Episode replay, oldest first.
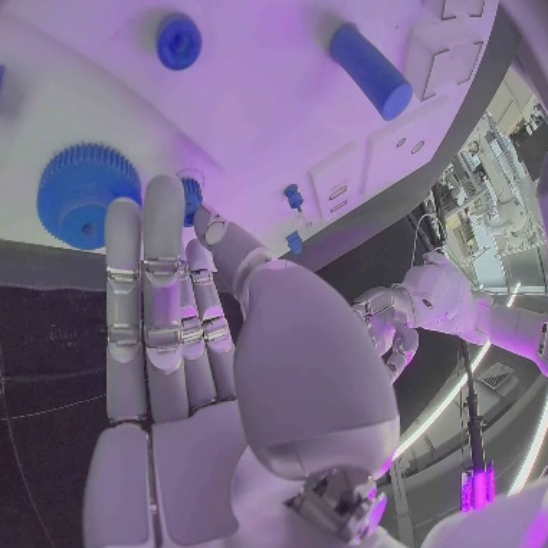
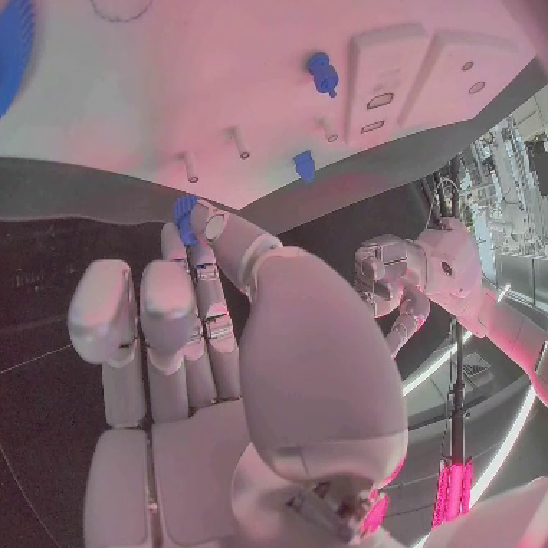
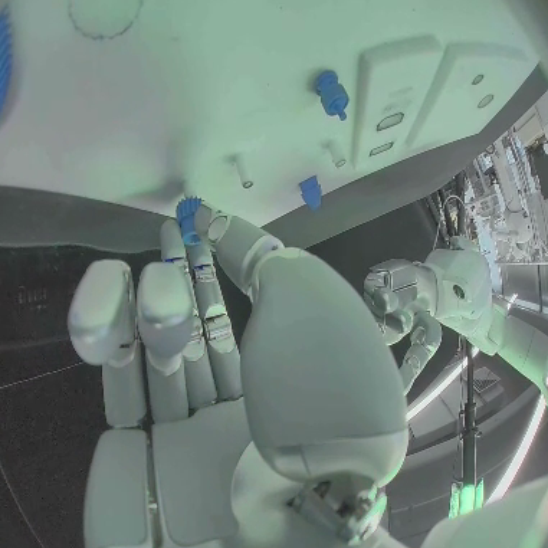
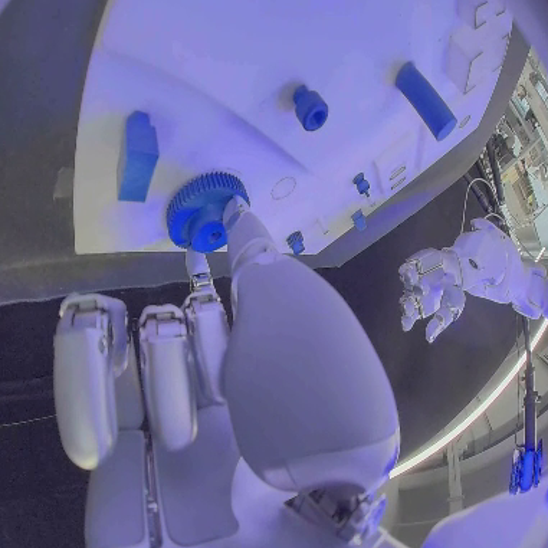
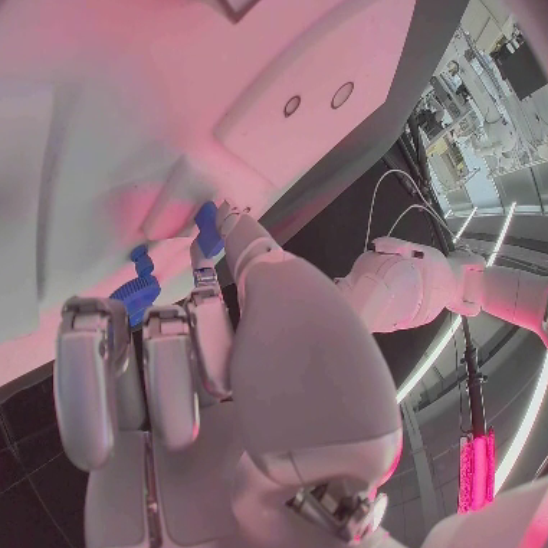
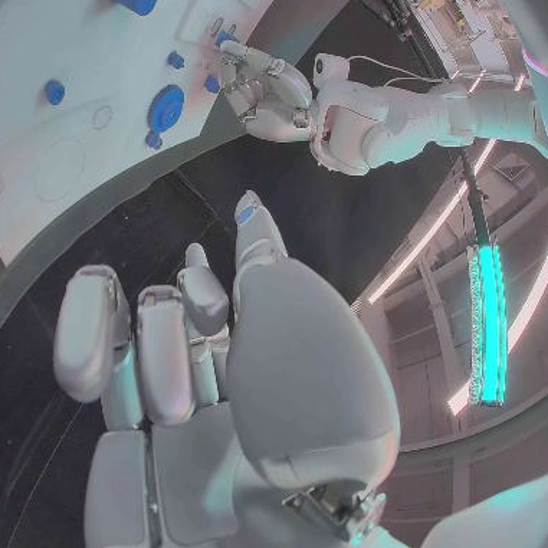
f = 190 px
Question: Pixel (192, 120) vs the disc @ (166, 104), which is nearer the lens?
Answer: the disc @ (166, 104)

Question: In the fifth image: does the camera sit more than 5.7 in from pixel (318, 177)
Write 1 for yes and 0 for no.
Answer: 1

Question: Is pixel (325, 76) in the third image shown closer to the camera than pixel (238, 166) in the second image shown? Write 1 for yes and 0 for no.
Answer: 1

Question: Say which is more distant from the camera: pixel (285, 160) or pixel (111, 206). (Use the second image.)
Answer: pixel (285, 160)

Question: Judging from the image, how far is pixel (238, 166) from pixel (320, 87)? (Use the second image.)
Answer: about 4.2 in

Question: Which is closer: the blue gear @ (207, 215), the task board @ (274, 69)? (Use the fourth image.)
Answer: the task board

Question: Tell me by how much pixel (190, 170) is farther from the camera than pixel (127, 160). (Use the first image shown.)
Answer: about 1.2 in

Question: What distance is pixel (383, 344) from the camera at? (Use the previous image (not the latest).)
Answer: about 39.7 in

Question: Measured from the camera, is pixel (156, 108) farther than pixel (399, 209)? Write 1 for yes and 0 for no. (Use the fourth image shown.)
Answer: 0

